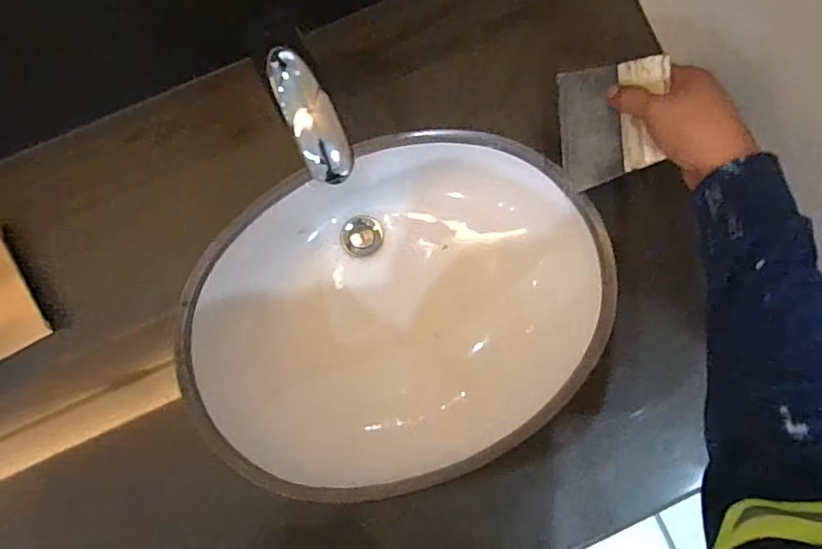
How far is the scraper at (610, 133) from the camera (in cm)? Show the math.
Opposite edges: (607, 65), (607, 183)
Actual size ≈ 10.3 cm
Size in pixels = 183 - 65 = 118 px
Focal length ≈ 570 px
Depth = focal length × actual size / size in pixels = 570 × 10.3 / 118 = 49.8 cm
